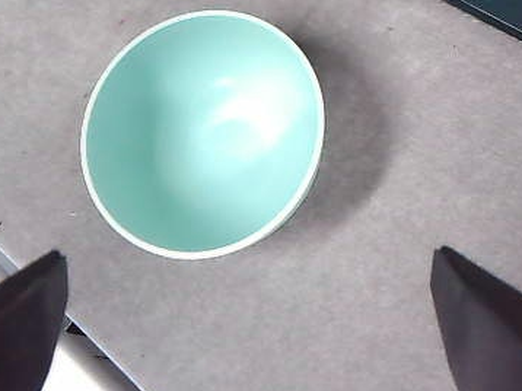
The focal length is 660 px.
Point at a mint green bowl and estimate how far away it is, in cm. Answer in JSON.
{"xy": [203, 126], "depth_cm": 36.1}
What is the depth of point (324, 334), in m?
0.31
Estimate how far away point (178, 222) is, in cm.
31.9
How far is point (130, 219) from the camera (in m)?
0.31
